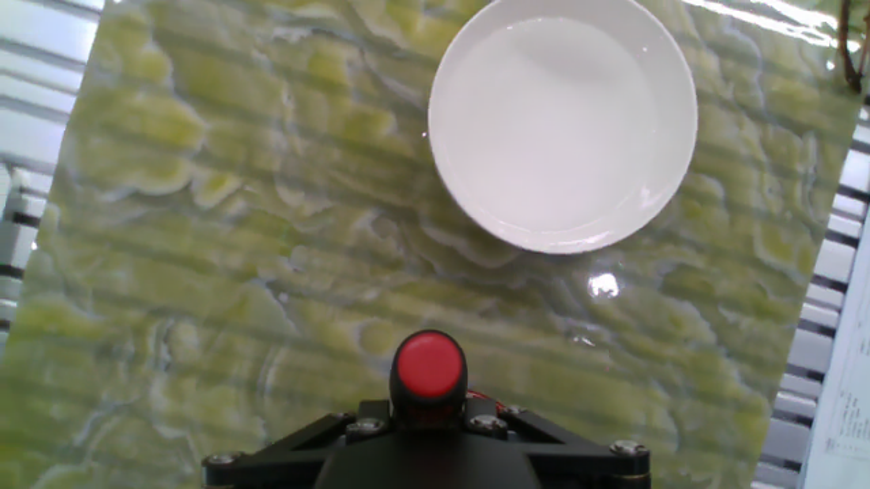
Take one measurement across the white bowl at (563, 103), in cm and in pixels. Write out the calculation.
True size ≈ 18.2 cm
Opposite edges: (430, 127), (696, 127)
Apparent size = 696 − 430 = 266 px
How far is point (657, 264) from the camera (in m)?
0.505
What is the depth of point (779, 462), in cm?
52.2
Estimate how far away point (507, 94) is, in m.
0.465
